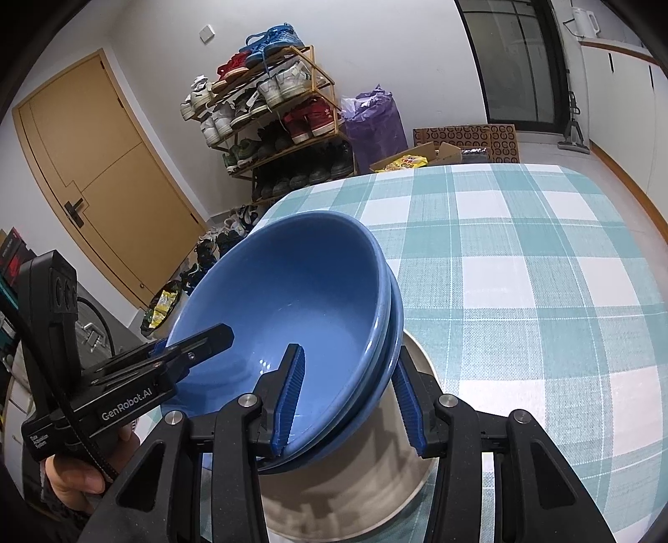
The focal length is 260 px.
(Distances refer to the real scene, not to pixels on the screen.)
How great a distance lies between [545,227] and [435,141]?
93.7 centimetres

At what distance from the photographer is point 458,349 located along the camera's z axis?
0.209m

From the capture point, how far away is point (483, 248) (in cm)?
27.3

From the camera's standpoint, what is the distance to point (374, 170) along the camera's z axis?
89.3 centimetres

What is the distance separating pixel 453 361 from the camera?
203 millimetres

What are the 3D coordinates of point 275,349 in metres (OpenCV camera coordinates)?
(-0.058, 0.050, 0.200)

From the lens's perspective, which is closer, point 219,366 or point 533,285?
point 219,366

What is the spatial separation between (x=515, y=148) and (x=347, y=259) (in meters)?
1.190

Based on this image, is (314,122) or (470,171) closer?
(470,171)

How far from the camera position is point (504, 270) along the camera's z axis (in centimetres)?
24.2

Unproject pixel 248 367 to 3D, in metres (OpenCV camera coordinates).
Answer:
(-0.080, 0.064, 0.191)

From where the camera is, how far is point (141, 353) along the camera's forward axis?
154mm

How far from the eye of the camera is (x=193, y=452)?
0.198 feet

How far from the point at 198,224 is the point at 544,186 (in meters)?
2.299

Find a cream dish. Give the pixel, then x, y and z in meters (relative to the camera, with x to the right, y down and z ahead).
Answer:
[359, 472], at (0.010, 0.131, 0.149)

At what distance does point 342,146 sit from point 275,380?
48.42 inches

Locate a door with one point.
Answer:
[96,176]

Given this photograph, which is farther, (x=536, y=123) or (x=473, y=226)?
(x=536, y=123)

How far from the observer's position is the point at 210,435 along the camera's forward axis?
63 mm
